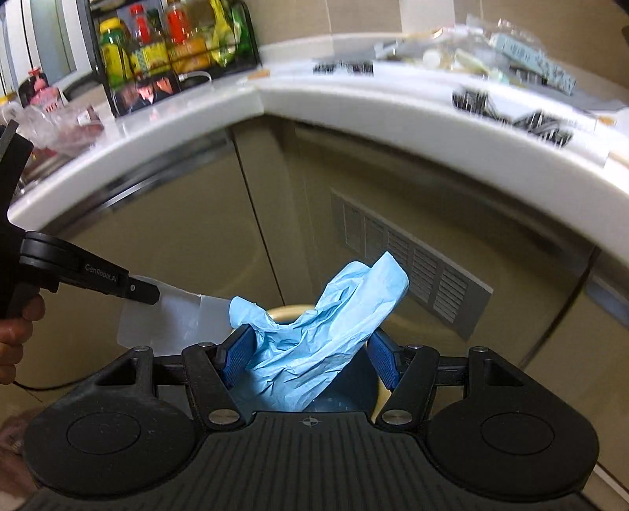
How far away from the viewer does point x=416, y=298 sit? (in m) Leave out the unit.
0.321
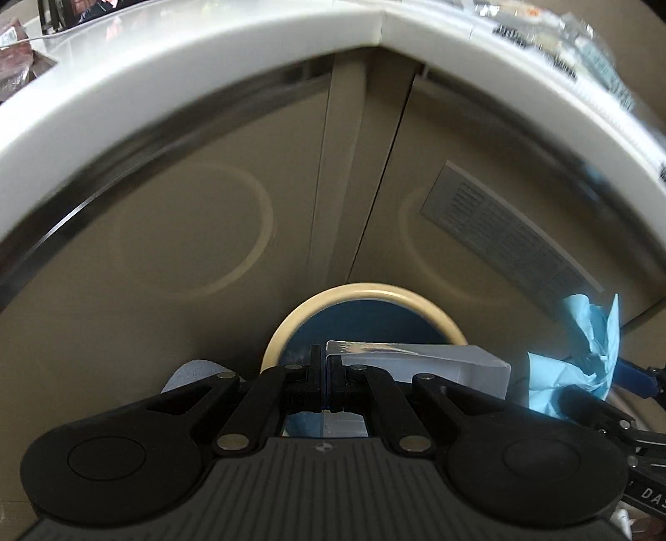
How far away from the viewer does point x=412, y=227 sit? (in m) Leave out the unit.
0.389
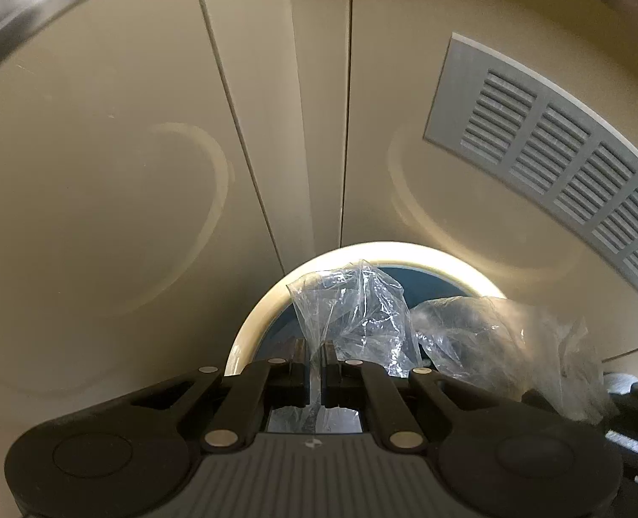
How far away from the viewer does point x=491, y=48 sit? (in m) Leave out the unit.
0.124
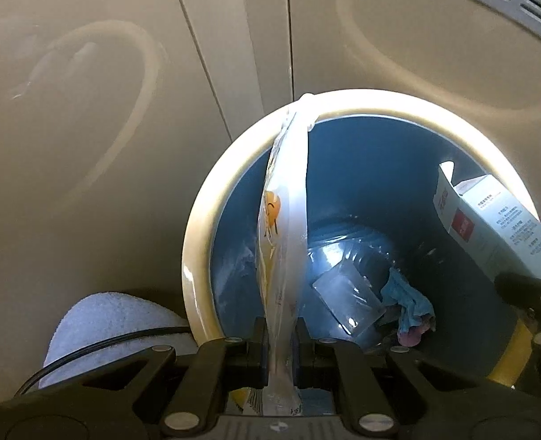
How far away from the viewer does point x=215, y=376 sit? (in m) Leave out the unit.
0.076
